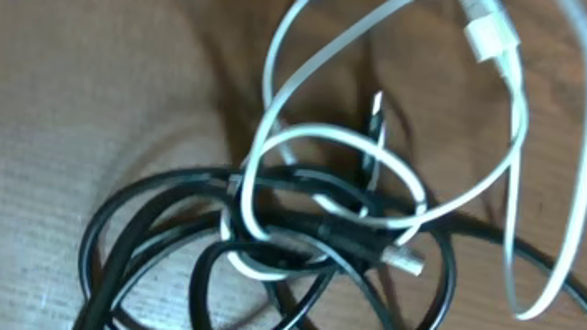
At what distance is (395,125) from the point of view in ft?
0.662

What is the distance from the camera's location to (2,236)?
0.606 ft

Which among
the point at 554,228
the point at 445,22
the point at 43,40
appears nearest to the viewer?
the point at 43,40

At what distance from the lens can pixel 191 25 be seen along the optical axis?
0.184 metres

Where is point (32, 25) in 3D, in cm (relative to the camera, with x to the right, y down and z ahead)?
(-8.5, -4.5, 17.5)

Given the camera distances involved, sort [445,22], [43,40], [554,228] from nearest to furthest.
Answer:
[43,40]
[445,22]
[554,228]

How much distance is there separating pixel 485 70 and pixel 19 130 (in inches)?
6.58

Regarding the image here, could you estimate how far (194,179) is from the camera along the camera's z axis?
7.53 inches

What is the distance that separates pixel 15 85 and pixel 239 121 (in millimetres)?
75

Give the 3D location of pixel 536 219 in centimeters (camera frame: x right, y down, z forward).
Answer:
(9.8, 2.2, 21.8)

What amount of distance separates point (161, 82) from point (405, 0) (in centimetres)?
9.0

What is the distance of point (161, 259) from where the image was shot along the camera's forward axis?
0.195m

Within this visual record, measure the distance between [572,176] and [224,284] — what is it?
145 millimetres

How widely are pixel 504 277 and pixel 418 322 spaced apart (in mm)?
40

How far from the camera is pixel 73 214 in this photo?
18.8 centimetres

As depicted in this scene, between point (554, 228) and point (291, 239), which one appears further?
point (554, 228)

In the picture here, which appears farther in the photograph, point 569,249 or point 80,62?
point 569,249

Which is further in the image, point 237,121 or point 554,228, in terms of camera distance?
point 554,228

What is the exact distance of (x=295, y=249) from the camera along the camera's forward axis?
0.650ft

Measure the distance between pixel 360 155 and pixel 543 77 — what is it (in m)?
0.076

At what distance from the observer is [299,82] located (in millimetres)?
191

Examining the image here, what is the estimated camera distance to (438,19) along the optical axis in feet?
0.648

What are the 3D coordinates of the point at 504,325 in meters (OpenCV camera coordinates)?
(0.089, 0.068, 0.225)
